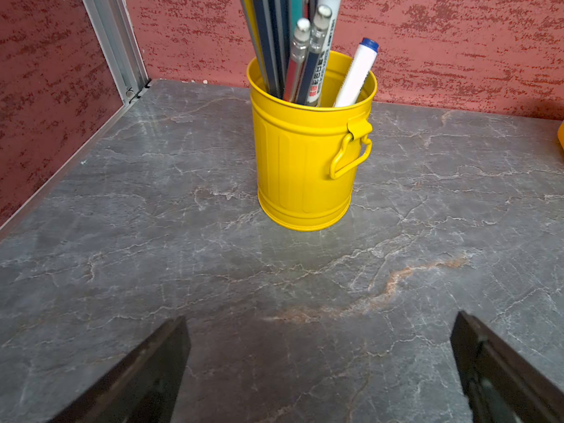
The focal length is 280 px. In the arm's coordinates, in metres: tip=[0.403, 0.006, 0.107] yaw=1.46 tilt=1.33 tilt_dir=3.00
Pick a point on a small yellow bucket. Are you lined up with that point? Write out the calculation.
Small yellow bucket: at (307, 140)
Going straight down, the gripper lands at: (303, 406)
Error right in the picture ≈ -0.008 m
Error up in the picture ≈ 0.113 m
Picture right, in the arm's axes = (cos(yaw), sin(yaw)) = (cos(1.46), sin(1.46)) = (0.111, 0.994)
Picture up, in the arm's axes = (-sin(yaw), cos(yaw)) = (-0.994, 0.111)
Move = error right × picture right + error up × picture up = -0.008 × (0.111, 0.994) + 0.113 × (-0.994, 0.111) = (-0.113, 0.005) m
Target = tip + move = (0.403, 0.006) + (-0.113, 0.005) = (0.290, 0.011) m
Distance to move = √((-0.113)² + 0.005²) = 0.113 m
Lined up (within 0.02 m)? 0.113 ≥ 0.02, so no
